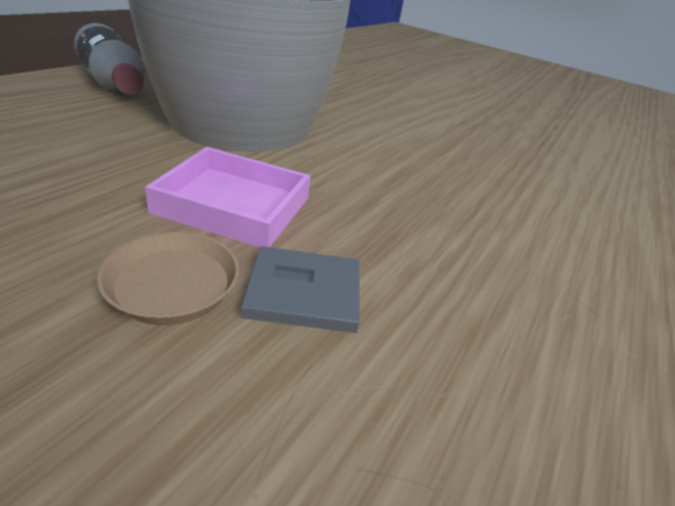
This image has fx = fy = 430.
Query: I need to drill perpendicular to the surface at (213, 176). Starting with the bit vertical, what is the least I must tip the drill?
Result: Approx. 0 degrees
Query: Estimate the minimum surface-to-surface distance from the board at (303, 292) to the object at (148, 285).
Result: Approx. 0.008 m
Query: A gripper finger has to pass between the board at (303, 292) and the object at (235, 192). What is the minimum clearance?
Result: Approx. 0.009 m
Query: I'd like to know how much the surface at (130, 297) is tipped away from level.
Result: Approx. 0 degrees
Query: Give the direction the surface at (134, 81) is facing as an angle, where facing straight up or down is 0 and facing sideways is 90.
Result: Approx. 90 degrees
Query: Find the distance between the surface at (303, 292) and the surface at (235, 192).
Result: Approx. 0.137 m
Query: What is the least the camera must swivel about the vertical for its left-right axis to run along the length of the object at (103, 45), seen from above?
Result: Approx. 55 degrees
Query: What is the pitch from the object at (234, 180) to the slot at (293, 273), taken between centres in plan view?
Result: Approx. 0.106 m
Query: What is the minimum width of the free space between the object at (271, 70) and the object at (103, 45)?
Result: Approx. 0.021 m
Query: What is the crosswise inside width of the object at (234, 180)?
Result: Approx. 0.076 m
